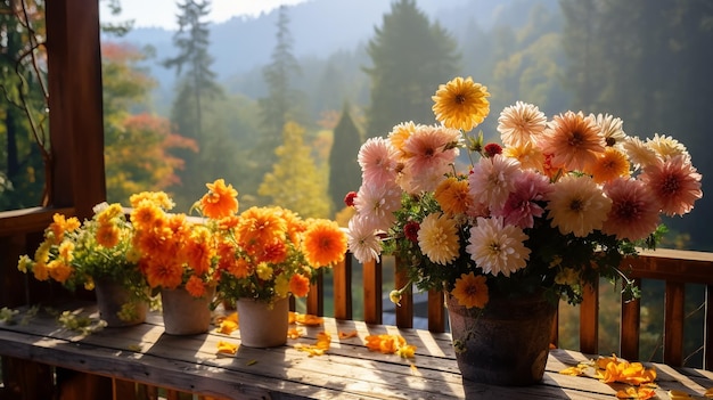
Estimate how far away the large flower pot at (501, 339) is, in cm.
163.0
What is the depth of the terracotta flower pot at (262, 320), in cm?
199.9
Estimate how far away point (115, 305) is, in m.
2.223
